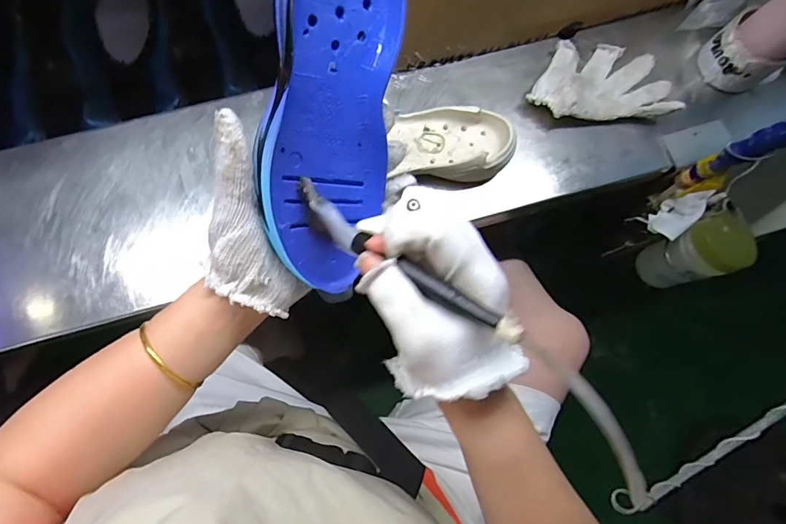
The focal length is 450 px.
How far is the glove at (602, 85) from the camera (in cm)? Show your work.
Edges: (527, 93), (684, 107)
Physical size ~ 20.0 cm
Size in the image = sqrt((684 - 527)**2 + (107 - 93)**2) = 158 px
Depth = focal length * physical size / size in the image = 450 * 20.0 / 158 = 57.0 cm
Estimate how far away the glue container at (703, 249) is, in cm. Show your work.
Edges: (635, 265), (754, 235)
Physical size ~ 16.9 cm
Size in the image = sqrt((754 - 635)**2 + (265 - 235)**2) = 123 px
Depth = focal length * physical size / size in the image = 450 * 16.9 / 123 = 61.8 cm
